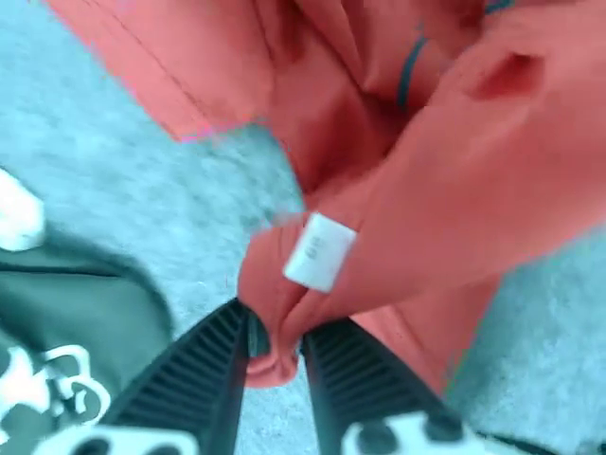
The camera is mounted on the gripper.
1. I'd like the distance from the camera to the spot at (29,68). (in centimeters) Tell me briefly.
Estimated at 20.5 cm.
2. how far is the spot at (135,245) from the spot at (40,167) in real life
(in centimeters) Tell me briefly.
Close to 6.2 cm.
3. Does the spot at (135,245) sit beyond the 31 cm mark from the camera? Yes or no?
No
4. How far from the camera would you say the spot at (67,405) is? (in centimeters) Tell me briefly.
About 22.3 cm from the camera.
